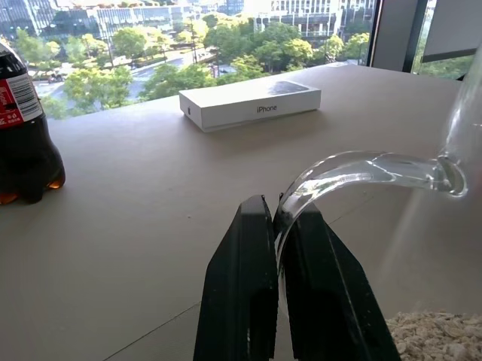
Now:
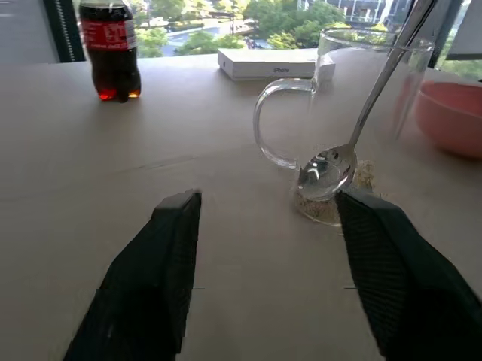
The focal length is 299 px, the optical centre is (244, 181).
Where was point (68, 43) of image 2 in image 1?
out of view
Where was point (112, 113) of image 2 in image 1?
[12, 233]
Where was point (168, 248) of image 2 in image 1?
on the gripper
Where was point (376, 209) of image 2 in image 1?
on the gripper
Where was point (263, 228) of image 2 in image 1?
out of view
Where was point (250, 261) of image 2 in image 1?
out of view
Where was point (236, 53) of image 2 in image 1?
[203, 93]
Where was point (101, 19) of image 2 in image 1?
out of view
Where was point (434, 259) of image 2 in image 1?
on the gripper
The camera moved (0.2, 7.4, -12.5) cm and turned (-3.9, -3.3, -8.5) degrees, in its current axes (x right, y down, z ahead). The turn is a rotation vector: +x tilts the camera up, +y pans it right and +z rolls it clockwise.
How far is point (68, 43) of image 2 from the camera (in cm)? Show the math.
In image 1: out of view, so can't triangulate
Estimated depth ≈ 64.8 cm
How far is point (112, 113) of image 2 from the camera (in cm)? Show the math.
In image 1: (12, 233)
Lens distortion: too large to triangulate
Estimated depth ≈ 32.6 cm
